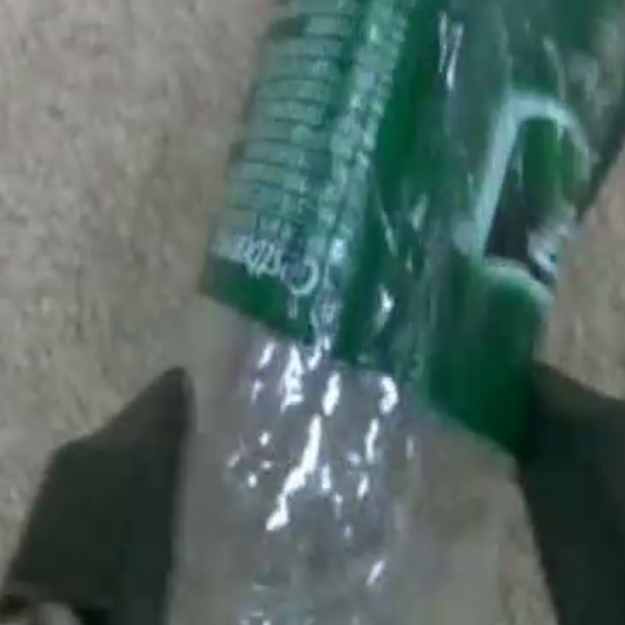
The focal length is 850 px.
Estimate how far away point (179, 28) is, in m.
0.17
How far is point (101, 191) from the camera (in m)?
0.17
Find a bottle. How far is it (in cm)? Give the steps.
Position in the image: (451, 96)
Edge pixels: (201, 285), (528, 371)
Size in the image = sqrt((528 - 201)**2 + (371 - 285)**2) = 338 px
Physical size ~ 4.7 cm
Depth = focal length * physical size / size in the image = 850 * 4.7 / 338 = 11.8 cm
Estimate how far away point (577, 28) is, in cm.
11.5
